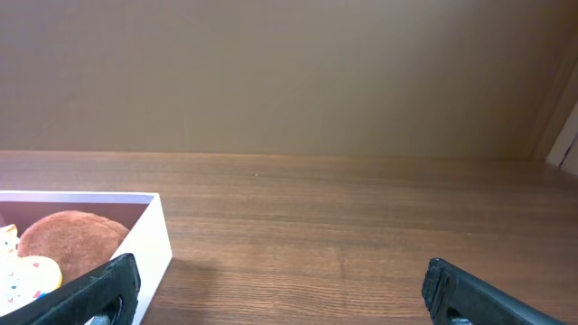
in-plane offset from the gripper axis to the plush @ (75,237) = 0.194 meters left, 0.103 meters down.
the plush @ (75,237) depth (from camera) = 0.266 meters.
